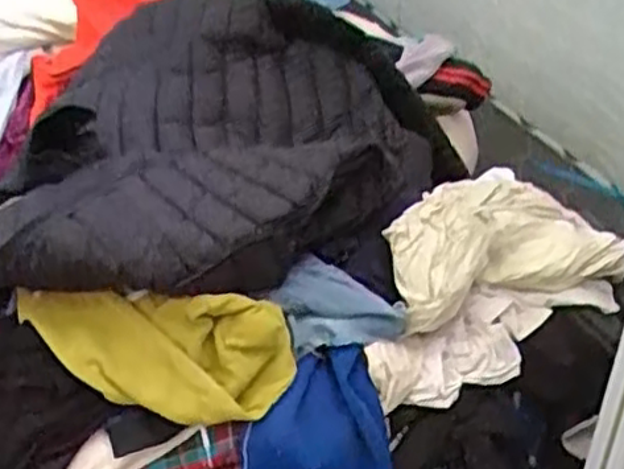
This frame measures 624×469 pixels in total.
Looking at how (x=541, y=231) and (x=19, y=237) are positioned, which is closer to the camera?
(x=19, y=237)

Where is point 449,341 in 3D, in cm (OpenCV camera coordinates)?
(17.1, 13.3, 104.7)

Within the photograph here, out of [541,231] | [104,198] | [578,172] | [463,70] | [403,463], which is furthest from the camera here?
[578,172]

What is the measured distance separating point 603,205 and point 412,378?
817 mm

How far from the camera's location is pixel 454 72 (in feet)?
5.032

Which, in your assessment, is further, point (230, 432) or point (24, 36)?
point (24, 36)

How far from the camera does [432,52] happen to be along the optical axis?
5.078 feet

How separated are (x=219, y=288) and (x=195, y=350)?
81 millimetres

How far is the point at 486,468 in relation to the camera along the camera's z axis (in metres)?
1.035

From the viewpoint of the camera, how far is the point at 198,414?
944 millimetres

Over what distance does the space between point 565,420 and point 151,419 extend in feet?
1.718

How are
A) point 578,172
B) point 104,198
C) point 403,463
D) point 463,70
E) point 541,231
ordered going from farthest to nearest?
point 578,172, point 463,70, point 541,231, point 403,463, point 104,198

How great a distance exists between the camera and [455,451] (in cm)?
100.8

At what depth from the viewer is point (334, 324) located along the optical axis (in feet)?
3.323

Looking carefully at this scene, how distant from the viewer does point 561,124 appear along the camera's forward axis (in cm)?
174.9

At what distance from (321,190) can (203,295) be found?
0.190 m

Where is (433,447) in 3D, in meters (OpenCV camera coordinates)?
(0.145, 0.254, 1.000)

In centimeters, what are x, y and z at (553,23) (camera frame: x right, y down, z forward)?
(49.7, -43.5, 175.2)

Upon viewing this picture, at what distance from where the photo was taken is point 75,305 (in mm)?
948

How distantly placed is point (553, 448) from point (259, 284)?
0.439m

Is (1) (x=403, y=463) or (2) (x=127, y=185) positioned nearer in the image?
(2) (x=127, y=185)

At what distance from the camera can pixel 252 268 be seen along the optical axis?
98.5 cm

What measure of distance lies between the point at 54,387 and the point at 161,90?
0.442 metres
